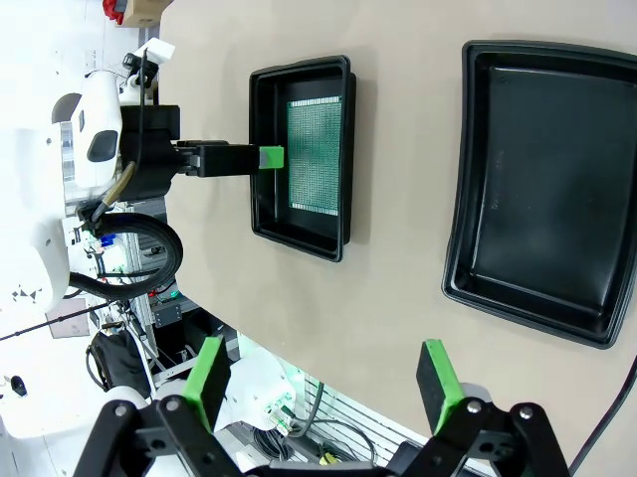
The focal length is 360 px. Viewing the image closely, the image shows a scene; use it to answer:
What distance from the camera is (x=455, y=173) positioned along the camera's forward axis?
10.41 inches

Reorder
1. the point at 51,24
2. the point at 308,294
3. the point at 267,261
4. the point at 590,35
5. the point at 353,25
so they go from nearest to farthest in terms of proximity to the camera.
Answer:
1. the point at 590,35
2. the point at 353,25
3. the point at 308,294
4. the point at 267,261
5. the point at 51,24

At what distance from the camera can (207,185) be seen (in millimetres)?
535

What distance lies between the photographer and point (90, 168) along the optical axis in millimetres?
227

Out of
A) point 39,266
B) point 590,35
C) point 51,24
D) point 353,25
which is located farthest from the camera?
point 51,24

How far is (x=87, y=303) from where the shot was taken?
7.107 feet

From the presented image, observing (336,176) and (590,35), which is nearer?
(590,35)

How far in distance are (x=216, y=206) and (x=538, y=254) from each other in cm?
44.4

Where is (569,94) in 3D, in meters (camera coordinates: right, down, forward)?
(0.171, -0.104, 0.183)

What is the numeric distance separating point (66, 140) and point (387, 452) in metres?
0.682

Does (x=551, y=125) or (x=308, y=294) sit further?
(x=308, y=294)

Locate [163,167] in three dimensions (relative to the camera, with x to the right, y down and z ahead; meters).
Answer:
(-0.136, -0.071, 0.288)

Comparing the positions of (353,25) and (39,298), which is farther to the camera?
(353,25)

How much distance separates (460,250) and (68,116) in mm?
1922

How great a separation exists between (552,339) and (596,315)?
4.5 cm

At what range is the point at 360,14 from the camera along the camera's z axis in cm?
28.0

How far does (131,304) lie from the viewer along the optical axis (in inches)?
64.28

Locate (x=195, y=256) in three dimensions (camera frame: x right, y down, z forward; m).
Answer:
(-0.224, 0.016, 0.625)

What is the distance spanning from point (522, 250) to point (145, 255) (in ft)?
5.520

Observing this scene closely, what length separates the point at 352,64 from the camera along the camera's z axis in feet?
0.992

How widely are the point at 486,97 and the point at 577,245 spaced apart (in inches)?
4.90

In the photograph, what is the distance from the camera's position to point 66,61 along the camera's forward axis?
2.156 metres

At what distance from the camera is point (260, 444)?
0.940m
